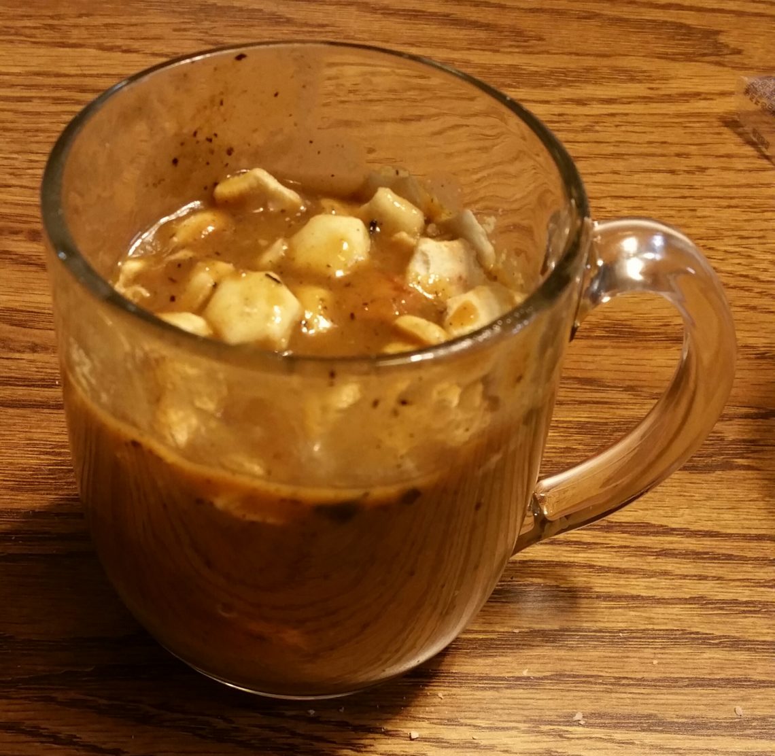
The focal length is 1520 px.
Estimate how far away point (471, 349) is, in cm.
22.2
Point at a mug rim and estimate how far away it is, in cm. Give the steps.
Location: (292, 357)
Opposite edges: (40, 206), (579, 241)
Apparent span = √((579 − 40)² + (241 − 206)²) = 540 px
Physical span ≈ 8.3 cm
Depth = focal length × physical span / apparent span = 1520 × 8.3 / 540 = 23.4 cm
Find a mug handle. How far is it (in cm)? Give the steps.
Location: (684, 395)
Opposite edges: (604, 516), (686, 238)
Apparent span = √((686 − 604)² + (516 − 238)²) = 290 px
Physical span ≈ 5.1 cm
Depth = focal length × physical span / apparent span = 1520 × 5.1 / 290 = 26.7 cm
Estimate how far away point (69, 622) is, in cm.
28.0
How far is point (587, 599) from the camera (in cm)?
29.8
